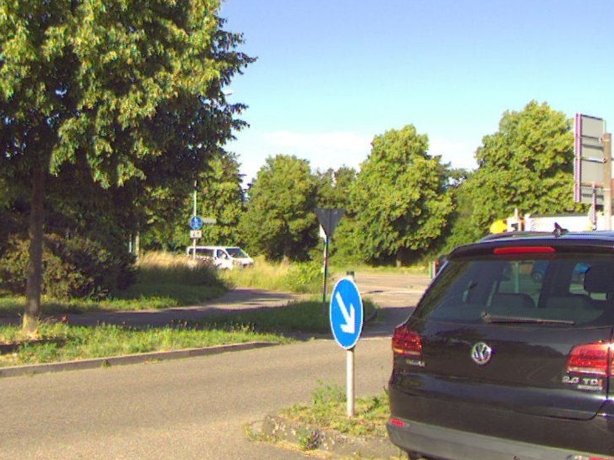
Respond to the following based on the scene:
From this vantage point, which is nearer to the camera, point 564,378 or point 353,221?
point 564,378

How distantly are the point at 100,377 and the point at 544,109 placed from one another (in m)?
61.3

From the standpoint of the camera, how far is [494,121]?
68.7 m

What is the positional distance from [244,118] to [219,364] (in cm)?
408

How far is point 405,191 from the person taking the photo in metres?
70.3

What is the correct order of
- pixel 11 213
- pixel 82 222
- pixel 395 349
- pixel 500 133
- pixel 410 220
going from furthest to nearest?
1. pixel 410 220
2. pixel 500 133
3. pixel 82 222
4. pixel 11 213
5. pixel 395 349

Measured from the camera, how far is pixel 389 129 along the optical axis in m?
74.6

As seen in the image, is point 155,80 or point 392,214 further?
point 392,214

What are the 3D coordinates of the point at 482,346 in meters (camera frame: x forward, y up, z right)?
(4.66, -0.59, 0.88)

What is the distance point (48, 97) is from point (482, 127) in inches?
2291

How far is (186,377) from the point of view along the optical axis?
1011cm

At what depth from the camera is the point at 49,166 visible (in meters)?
12.4

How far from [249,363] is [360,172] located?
210 feet

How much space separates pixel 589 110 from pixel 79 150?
91.7ft

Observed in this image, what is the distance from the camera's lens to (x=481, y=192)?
6678cm

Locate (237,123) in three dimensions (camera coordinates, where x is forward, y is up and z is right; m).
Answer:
(14.00, 1.72, -1.19)

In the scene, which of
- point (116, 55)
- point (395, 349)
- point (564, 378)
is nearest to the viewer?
point (564, 378)

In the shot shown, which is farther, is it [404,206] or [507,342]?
[404,206]

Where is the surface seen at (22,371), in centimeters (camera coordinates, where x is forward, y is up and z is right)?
(1022, -178, -366)

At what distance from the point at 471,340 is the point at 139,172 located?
31.6 feet

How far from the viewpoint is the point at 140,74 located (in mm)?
11810

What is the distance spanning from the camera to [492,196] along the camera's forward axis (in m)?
66.9

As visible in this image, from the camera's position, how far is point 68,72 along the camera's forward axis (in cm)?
1202
